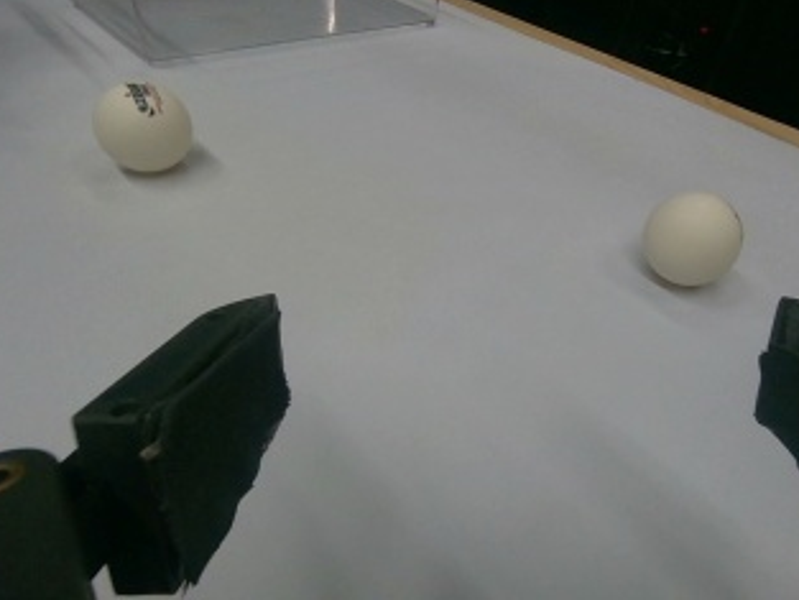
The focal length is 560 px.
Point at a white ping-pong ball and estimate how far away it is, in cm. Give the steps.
Pixel: (144, 128)
Opposite edges: (142, 82), (142, 172)
Span in the image = 172 - 82 = 90 px
Actual span ~ 3.8 cm
Depth = focal length * actual span / span in the image = 560 * 3.8 / 90 = 23.6 cm
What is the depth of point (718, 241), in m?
0.219
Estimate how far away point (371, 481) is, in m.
0.155
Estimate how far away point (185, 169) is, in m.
0.267
